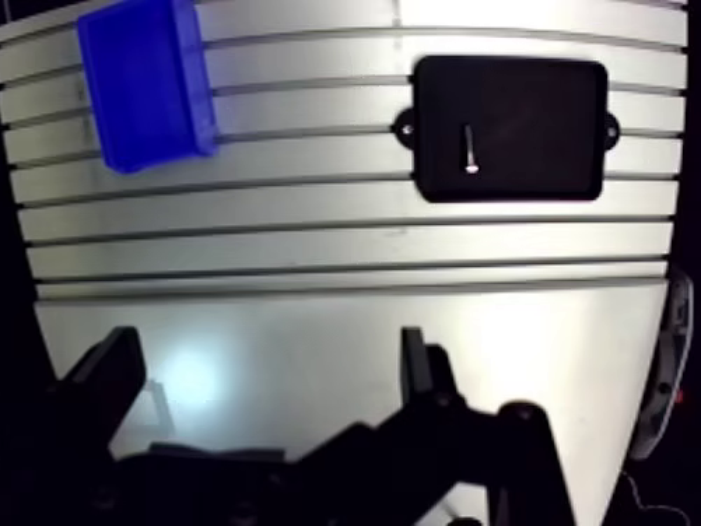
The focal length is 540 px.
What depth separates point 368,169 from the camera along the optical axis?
54.7cm

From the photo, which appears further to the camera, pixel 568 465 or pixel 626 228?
pixel 568 465

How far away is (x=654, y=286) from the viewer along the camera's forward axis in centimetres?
57.4

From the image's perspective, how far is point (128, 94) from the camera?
51.5 centimetres

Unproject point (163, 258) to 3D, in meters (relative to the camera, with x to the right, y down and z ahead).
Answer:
(-0.214, -0.006, 0.589)

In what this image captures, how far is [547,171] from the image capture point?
0.535 m

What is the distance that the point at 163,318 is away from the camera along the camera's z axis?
1.969ft

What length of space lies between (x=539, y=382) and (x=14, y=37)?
75.7cm

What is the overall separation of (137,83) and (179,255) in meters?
0.198

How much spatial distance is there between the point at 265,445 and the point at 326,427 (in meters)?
0.089

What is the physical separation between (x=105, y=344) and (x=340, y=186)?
0.423 m

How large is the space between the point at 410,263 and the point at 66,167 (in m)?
0.410

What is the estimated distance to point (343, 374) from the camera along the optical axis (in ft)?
2.049

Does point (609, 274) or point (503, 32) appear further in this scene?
point (609, 274)

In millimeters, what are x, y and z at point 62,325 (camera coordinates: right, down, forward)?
(-368, 77, 610)

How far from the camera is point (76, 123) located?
531 mm

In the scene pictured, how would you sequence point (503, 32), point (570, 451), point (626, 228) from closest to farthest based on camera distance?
point (503, 32) → point (626, 228) → point (570, 451)

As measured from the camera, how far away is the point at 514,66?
19.57 inches

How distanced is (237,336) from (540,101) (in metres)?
0.423

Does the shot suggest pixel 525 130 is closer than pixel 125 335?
No

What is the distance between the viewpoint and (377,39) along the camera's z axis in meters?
0.498

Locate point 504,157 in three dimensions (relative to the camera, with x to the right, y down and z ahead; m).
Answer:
(0.158, -0.110, 0.532)

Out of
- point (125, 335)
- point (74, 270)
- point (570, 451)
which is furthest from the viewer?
point (570, 451)
